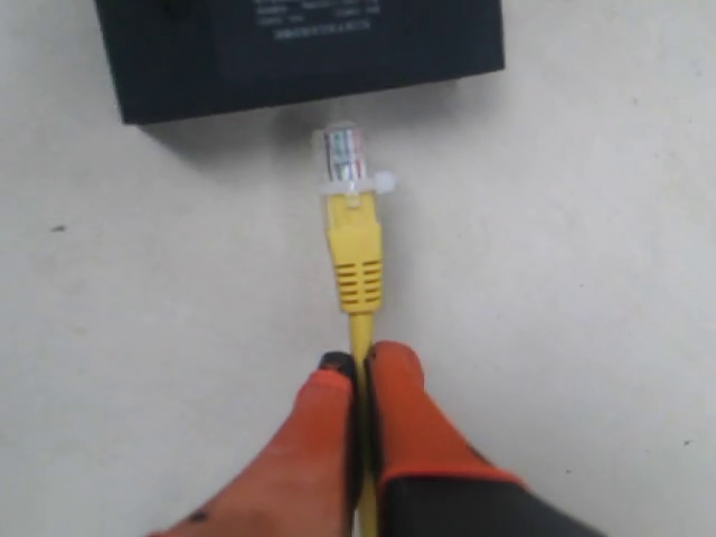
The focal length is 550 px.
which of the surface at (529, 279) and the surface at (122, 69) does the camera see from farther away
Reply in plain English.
In this photo, of the surface at (529, 279) and the surface at (122, 69), the more distant one is the surface at (529, 279).

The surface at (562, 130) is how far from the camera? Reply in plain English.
Seen from the camera, the surface at (562, 130) lies at a depth of 6.3 in.

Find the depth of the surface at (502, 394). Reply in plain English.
The z-distance from the camera to the surface at (502, 394) is 6.7 in.

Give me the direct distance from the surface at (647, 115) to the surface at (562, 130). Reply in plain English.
The segment joining the surface at (647, 115) and the surface at (562, 130) has a length of 1.2 in.

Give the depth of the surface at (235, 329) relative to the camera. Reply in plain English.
The z-distance from the camera to the surface at (235, 329) is 5.6 in.

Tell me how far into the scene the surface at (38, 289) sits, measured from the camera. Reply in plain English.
The estimated depth of the surface at (38, 289) from the camera is 5.1 in.

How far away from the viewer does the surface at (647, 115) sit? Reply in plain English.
The photo places the surface at (647, 115) at a depth of 6.6 in.

